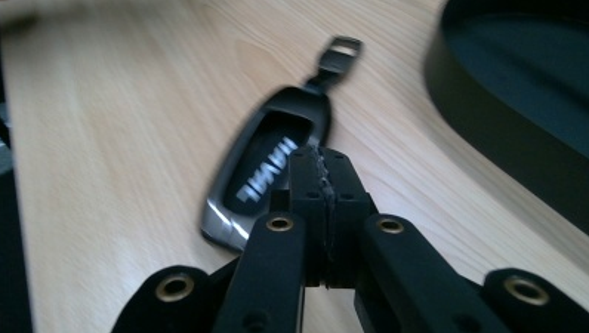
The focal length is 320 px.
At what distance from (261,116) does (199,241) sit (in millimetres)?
64

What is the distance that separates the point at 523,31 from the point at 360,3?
11.0 centimetres

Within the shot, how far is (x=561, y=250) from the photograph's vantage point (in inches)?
4.95

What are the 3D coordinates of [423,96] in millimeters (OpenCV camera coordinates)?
(72, -39, 178)

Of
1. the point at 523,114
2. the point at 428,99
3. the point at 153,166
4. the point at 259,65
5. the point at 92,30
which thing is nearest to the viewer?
the point at 523,114

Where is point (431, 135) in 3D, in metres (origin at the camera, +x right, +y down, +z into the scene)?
(0.069, -0.016, 0.162)

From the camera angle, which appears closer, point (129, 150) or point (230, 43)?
point (129, 150)

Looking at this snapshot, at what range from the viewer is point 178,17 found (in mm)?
232

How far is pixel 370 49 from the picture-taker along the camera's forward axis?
8.07 inches

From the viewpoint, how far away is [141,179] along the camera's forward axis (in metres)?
0.149

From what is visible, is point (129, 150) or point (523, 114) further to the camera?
point (129, 150)

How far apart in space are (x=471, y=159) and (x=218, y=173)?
118 millimetres

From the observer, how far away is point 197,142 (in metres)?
0.162

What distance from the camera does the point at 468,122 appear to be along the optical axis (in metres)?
0.153

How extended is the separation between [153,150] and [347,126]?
9.9 cm

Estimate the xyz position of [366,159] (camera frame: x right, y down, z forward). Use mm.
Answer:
(34, -4, 154)

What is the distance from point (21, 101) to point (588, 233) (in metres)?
0.286

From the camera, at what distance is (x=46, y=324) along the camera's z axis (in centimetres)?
11.2

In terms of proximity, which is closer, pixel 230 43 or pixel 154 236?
pixel 154 236

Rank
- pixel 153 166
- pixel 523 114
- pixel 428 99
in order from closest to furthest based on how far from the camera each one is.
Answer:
pixel 523 114, pixel 153 166, pixel 428 99

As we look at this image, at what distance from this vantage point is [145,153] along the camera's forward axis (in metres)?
0.158

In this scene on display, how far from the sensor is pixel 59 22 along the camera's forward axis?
0.230 metres

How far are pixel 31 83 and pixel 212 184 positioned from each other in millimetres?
147
